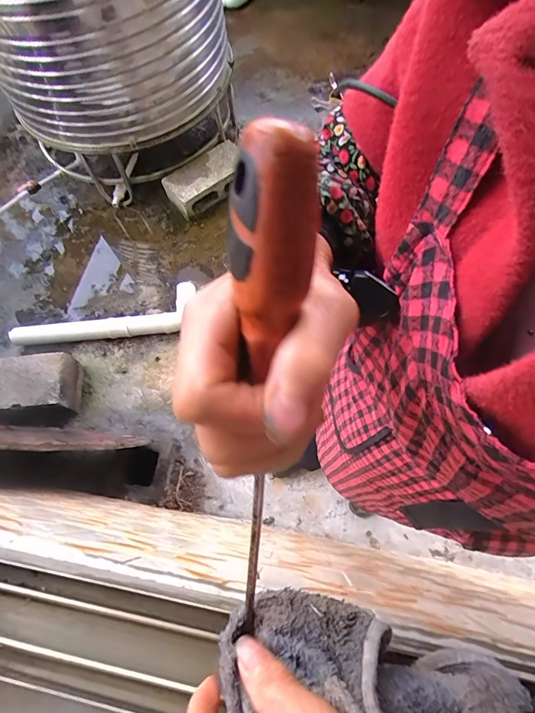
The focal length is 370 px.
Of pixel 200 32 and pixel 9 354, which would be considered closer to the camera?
pixel 200 32

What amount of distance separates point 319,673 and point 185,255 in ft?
5.365

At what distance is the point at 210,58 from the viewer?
4.513 ft

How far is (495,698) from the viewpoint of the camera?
0.192 metres

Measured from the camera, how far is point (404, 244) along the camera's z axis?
21.1cm

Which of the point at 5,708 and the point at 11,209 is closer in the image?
the point at 5,708

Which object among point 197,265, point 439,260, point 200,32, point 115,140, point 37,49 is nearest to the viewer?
point 439,260

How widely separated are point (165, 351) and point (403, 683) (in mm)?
1398

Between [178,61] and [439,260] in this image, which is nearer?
[439,260]

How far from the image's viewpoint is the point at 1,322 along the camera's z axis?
5.146ft

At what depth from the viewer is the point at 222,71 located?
1.503 meters

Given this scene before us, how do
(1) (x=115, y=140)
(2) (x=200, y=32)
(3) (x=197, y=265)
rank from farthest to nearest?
(3) (x=197, y=265)
(1) (x=115, y=140)
(2) (x=200, y=32)

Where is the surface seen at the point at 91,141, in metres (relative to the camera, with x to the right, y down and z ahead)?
(-0.666, -0.812, 1.402)

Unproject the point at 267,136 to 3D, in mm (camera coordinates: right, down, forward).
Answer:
(0, -62, 106)

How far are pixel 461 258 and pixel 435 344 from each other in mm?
45

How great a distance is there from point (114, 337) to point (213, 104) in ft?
3.471

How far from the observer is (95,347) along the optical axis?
1481 millimetres

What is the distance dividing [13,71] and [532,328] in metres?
1.615

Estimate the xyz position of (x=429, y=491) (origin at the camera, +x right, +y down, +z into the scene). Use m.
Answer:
(0.166, 0.139, 0.381)

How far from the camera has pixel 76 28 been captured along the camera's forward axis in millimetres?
1018

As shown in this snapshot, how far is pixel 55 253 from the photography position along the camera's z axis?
1724 mm

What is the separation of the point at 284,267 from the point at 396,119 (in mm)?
140

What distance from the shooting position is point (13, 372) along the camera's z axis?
4.232 feet
